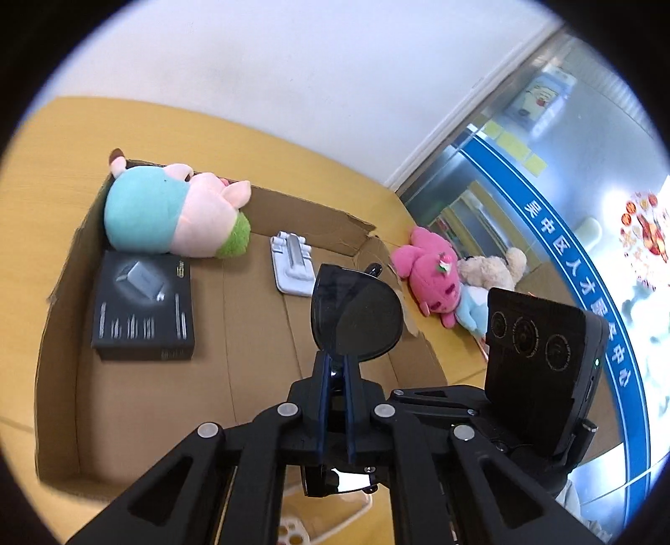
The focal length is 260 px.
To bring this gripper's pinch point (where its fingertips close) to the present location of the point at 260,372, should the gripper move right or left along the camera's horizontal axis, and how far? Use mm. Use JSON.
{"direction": "left", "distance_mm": 83}

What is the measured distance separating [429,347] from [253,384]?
9.69 inches

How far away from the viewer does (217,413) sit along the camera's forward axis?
21.1cm

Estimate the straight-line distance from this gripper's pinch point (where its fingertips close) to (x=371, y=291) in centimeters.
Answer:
4.8

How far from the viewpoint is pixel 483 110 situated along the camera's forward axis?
2.319 ft

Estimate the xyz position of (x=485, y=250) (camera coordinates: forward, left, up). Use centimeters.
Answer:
(78.2, -51.8, 13.8)

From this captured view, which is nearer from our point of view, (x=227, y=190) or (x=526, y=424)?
(x=526, y=424)

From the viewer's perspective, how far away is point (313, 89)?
59.3cm

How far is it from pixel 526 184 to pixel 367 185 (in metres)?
0.580

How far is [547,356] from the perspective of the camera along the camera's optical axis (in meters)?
0.091

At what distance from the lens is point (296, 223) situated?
1.330 ft

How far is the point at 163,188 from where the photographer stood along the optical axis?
0.204 m

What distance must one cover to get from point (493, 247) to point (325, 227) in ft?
2.113

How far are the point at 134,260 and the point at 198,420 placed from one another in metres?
0.166

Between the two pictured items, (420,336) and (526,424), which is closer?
(526,424)

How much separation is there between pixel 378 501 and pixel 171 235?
39.7 cm

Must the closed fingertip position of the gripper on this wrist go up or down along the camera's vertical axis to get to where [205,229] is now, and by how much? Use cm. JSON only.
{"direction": "up", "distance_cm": 10.0}

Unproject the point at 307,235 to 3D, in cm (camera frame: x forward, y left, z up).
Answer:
(43.3, 4.8, 9.4)

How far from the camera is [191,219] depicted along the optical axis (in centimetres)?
23.2

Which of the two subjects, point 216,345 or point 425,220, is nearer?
point 216,345

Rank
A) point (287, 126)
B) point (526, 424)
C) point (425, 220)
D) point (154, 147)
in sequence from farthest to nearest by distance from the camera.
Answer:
point (425, 220) > point (287, 126) > point (154, 147) > point (526, 424)

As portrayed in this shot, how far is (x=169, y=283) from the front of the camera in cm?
20.9

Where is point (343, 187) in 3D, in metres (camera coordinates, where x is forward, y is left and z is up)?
(0.729, -0.022, 0.308)

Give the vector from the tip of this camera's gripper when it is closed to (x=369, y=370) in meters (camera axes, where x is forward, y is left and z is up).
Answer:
(0.233, -0.049, -0.083)

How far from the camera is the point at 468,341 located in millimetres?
640

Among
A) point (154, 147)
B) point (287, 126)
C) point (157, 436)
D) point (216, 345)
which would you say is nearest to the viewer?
point (157, 436)

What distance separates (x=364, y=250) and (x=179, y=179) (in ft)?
1.144
